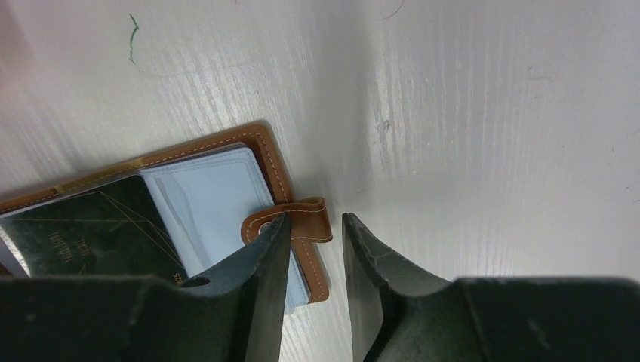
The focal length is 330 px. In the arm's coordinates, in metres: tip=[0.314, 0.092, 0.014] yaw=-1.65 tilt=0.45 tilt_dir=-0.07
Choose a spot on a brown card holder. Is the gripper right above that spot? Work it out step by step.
Brown card holder: at (307, 210)
Where the gripper would land: (314, 217)
Error right in the picture ≈ -0.003 m
Error up in the picture ≈ 0.003 m
Picture right, in the arm's axes = (cos(yaw), sin(yaw)) = (cos(-1.65), sin(-1.65)) = (-0.079, -0.997)
Picture up, in the arm's axes = (-sin(yaw), cos(yaw)) = (0.997, -0.079)
Move = error right * picture right + error up * picture up = -0.003 * (-0.079, -0.997) + 0.003 * (0.997, -0.079) = (0.003, 0.003) m
Goal = tip + move = (0.314, 0.092) + (0.003, 0.003) = (0.317, 0.095) m
Length of the move = sqrt(0.003^2 + 0.003^2) = 0.004 m
Lined up (within 0.02 m)? 0.004 < 0.02, so yes
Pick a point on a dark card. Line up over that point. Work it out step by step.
Dark card: at (94, 233)
Where the gripper would land: (314, 217)
Error right in the picture ≈ -0.103 m
Error up in the picture ≈ -0.007 m
Picture right, in the arm's axes = (cos(yaw), sin(yaw)) = (cos(-1.65), sin(-1.65)) = (-0.079, -0.997)
Picture up, in the arm's axes = (-sin(yaw), cos(yaw)) = (0.997, -0.079)
Move = error right * picture right + error up * picture up = -0.103 * (-0.079, -0.997) + (-0.007) * (0.997, -0.079) = (0.001, 0.103) m
Goal = tip + move = (0.314, 0.092) + (0.001, 0.103) = (0.315, 0.195) m
Length of the move = sqrt(0.001^2 + 0.103^2) = 0.103 m
Lined up before moving (within 0.02 m)? 0.103 >= 0.02, so no
